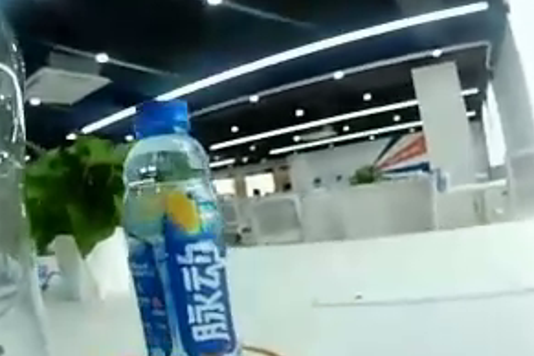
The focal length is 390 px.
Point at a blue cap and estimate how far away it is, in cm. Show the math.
Pixel: (160, 118)
Edges: (135, 121), (188, 114)
Apparent size = sqrt((188 - 135)**2 + (121 - 114)**2) = 53 px
Physical size ~ 3.8 cm
Depth = focal length * physical size / apparent size = 390 * 3.8 / 53 = 28.0 cm
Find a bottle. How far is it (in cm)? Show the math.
Pixel: (171, 219)
Edges: (130, 256), (224, 242)
Apparent size = sqrt((224 - 130)**2 + (256 - 242)**2) = 95 px
Physical size ~ 6.3 cm
Depth = focal length * physical size / apparent size = 390 * 6.3 / 95 = 25.9 cm
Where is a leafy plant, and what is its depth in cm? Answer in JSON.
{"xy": [74, 186], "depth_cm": 61.5}
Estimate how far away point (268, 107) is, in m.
5.38
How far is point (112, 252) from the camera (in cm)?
69.0
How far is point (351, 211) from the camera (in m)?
1.20
